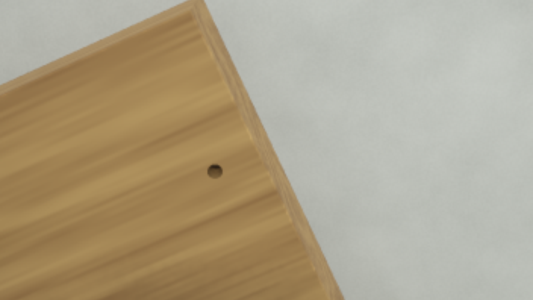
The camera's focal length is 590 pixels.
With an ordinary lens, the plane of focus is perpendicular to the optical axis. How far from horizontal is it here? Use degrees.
21
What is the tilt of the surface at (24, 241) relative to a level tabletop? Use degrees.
0
